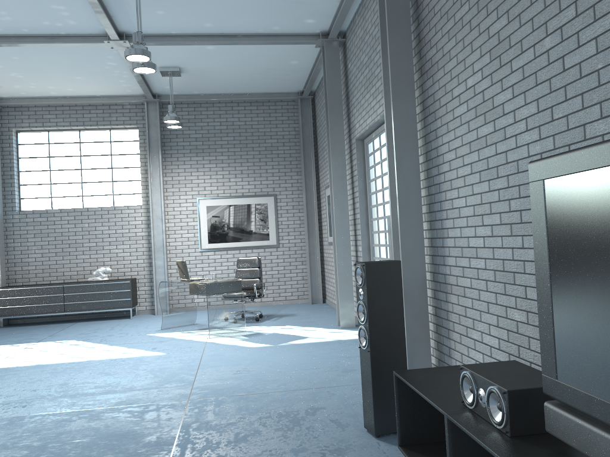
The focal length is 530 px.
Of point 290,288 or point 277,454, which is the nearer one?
point 277,454

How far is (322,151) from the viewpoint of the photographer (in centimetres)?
947

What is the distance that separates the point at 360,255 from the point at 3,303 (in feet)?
20.3

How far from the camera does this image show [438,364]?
439cm

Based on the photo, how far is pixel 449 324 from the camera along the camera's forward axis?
412 cm

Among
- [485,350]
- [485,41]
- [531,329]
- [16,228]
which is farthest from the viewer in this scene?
[16,228]

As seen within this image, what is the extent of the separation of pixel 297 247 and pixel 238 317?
3.19m

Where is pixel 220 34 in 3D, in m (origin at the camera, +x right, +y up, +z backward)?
(-1.12, 2.58, -7.00)

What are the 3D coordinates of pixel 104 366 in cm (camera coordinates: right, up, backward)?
(-209, -144, -550)

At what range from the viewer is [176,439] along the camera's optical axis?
3305 mm

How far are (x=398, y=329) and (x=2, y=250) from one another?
8.42m

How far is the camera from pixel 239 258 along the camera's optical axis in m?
8.54

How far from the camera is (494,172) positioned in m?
3.29

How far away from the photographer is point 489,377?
6.41 feet

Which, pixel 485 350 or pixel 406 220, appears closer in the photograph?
pixel 485 350

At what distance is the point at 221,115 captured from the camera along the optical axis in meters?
10.0

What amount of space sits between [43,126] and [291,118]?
454cm

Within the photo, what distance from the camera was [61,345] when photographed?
6.93 meters

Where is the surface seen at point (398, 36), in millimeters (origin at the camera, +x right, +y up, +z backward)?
(767, 1575, -4318)

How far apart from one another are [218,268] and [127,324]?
2026 millimetres

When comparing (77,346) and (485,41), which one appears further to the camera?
(77,346)

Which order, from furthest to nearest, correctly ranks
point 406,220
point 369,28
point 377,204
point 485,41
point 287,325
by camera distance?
point 287,325
point 377,204
point 369,28
point 406,220
point 485,41

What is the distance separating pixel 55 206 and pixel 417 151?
7.77 meters
